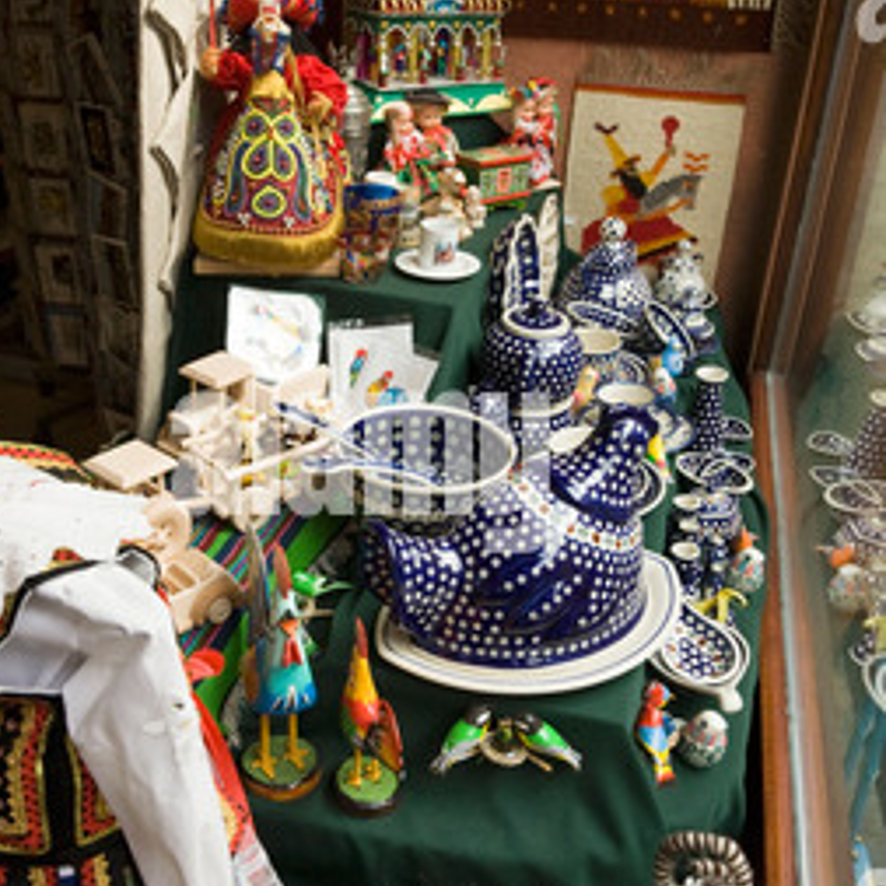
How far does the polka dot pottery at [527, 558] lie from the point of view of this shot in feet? 3.3
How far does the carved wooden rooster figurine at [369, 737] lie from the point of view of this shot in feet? 3.4
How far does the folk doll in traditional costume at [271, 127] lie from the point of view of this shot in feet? 4.6
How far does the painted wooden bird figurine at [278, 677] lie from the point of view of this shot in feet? 3.4
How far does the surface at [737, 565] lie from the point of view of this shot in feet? 4.6
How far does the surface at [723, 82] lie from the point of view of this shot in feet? 6.4
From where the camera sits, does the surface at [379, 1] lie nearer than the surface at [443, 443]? No
